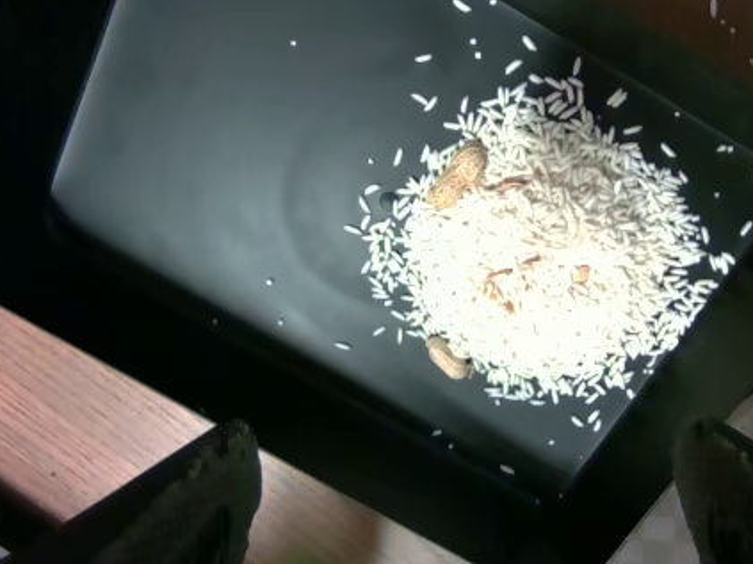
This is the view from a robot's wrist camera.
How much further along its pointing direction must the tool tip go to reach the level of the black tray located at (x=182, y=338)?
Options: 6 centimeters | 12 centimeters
12 centimeters
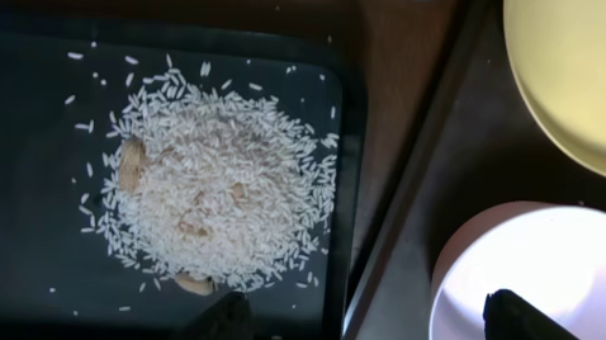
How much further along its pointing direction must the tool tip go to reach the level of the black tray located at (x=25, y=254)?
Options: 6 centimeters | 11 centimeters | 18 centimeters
11 centimeters
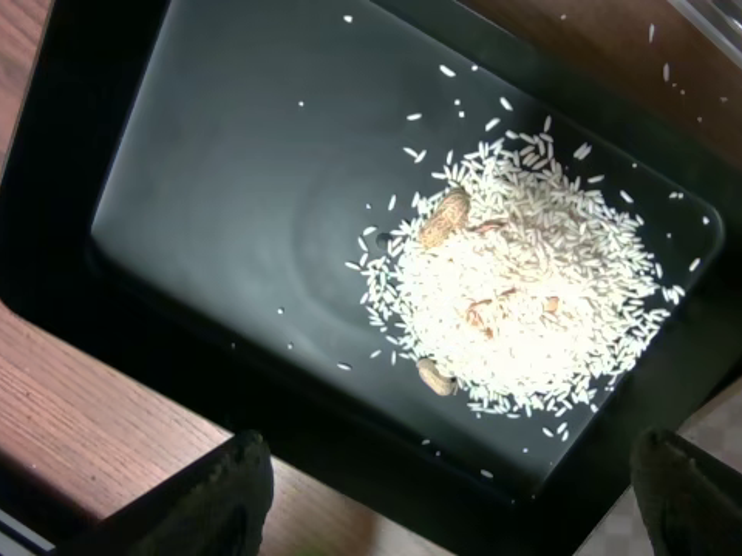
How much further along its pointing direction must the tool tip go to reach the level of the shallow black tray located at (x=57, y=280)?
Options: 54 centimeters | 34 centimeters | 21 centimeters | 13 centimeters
13 centimeters
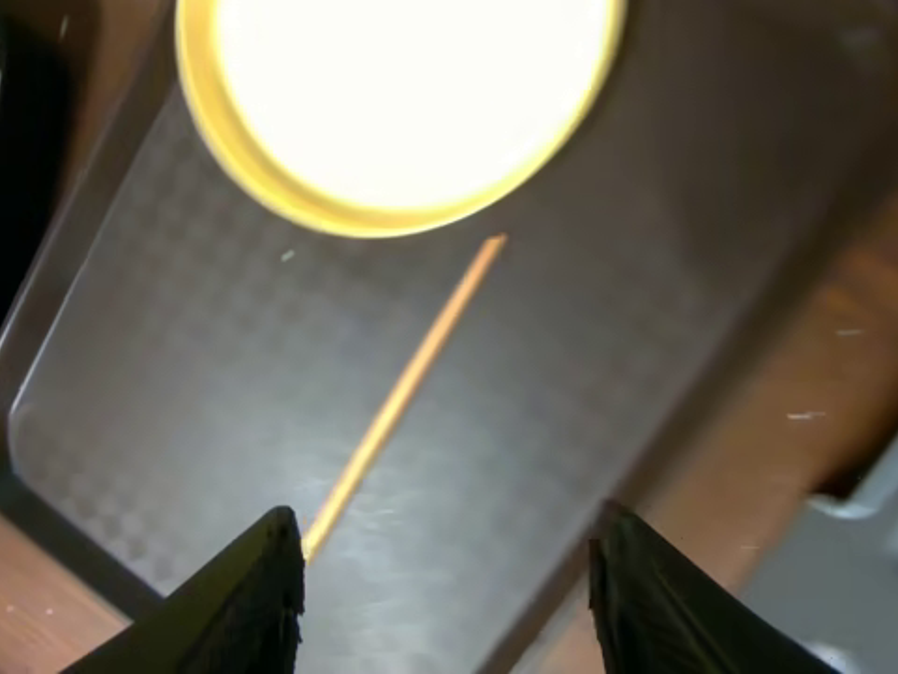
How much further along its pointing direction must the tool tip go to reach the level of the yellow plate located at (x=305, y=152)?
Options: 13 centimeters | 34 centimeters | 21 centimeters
21 centimeters
